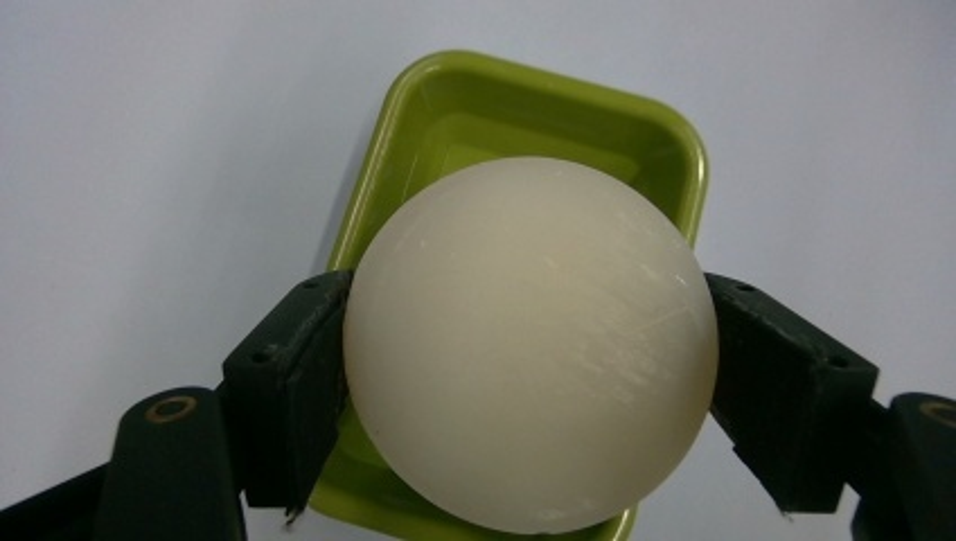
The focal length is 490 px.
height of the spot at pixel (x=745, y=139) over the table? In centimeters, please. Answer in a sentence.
It's 0.0cm up.

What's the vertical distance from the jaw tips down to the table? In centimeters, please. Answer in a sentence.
The drop is 4.8cm.

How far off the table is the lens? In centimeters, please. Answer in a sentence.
It's 15.9cm up.

